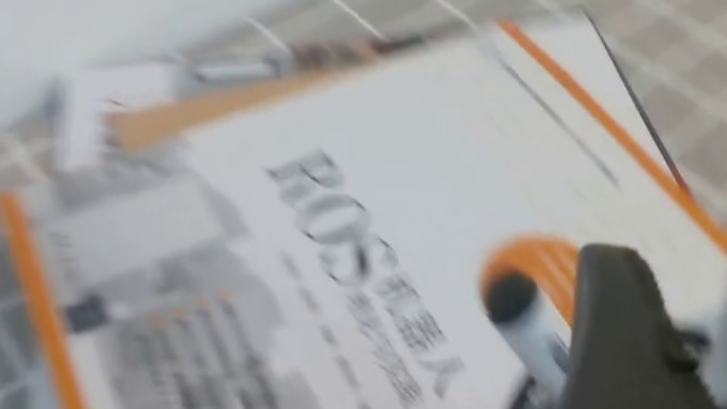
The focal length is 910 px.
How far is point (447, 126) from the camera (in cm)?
42.1
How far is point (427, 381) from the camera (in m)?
0.332
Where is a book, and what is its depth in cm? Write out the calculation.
Location: (254, 298)
Opposite edges: (59, 395), (673, 178)
Span in pixels = sqrt((673 - 59)**2 + (395 - 178)**2) = 651 px
True span ~ 25.8 cm
Distance from the camera = focal length * true span / span in pixels = 910 * 25.8 / 651 = 36.1 cm
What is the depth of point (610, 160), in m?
0.406
